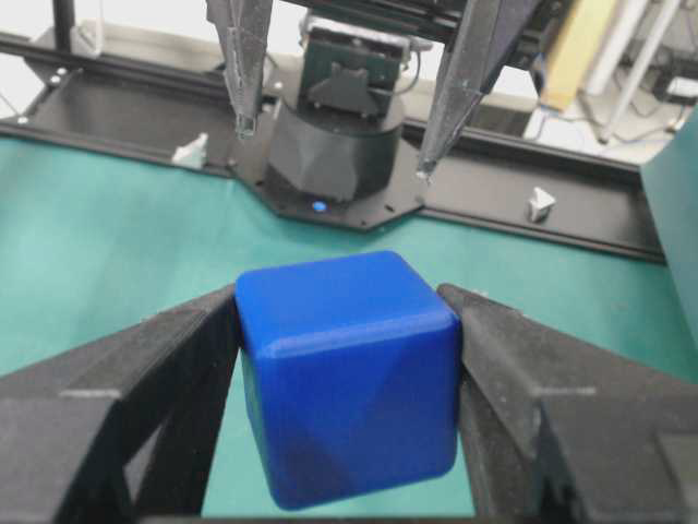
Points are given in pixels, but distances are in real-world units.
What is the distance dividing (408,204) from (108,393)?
589mm

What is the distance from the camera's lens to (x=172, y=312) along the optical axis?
12.7 centimetres

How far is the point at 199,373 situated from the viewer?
0.392ft

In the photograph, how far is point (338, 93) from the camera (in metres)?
0.62

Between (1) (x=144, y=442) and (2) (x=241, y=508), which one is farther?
(2) (x=241, y=508)

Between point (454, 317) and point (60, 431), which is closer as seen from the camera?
point (60, 431)

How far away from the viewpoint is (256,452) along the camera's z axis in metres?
0.48

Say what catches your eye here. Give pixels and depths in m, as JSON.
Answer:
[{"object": "block", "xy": [343, 370], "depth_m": 0.127}]

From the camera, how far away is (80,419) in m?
0.08

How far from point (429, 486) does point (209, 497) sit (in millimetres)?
150

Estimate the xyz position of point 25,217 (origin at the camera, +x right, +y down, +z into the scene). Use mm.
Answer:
(-263, -46, 586)

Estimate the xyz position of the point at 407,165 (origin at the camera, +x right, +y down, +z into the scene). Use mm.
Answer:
(62, -106, 698)

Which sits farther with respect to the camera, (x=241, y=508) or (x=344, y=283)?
(x=241, y=508)

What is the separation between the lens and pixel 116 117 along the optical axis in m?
0.70

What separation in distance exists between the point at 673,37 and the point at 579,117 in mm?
297

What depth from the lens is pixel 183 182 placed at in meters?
0.66

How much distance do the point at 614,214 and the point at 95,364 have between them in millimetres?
728

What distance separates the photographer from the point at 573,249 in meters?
0.71
